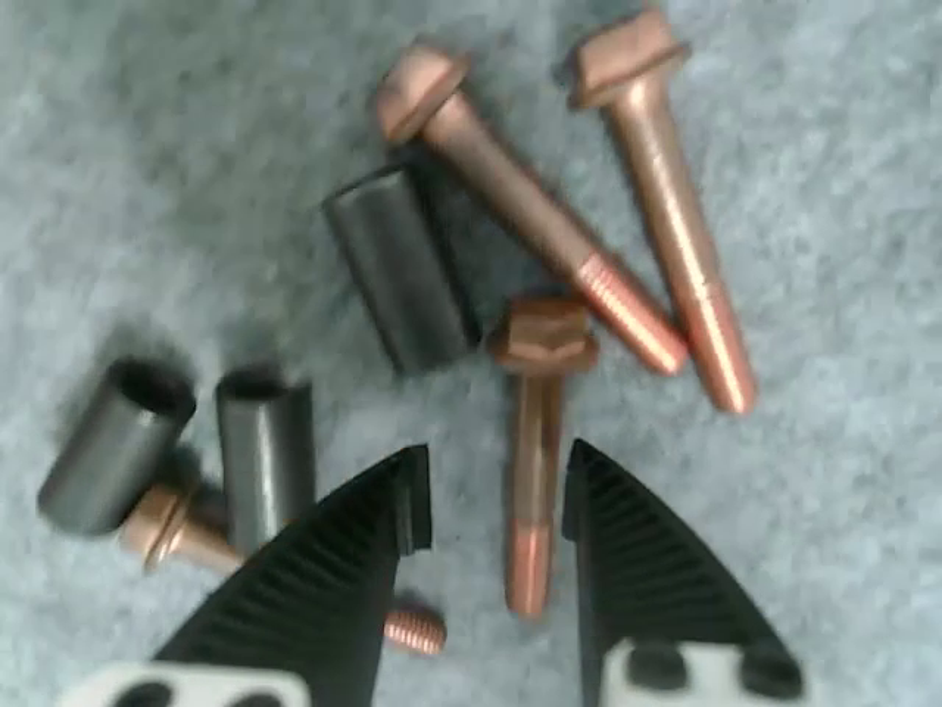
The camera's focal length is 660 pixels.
Between the desk seen at (824, 177) and the dark sleeve seen at (405, 265), how far is it in centimetres?
Answer:
They're about 7.9 cm apart.
Can u tell how long the dark sleeve seen at (405, 265) is
Use centimetres.
Answer:
Maybe 3.5 cm.
Edge to edge, how wide is the dark sleeve seen at (405, 265) in centimetres?
Answer:
I'd estimate 1.7 cm.
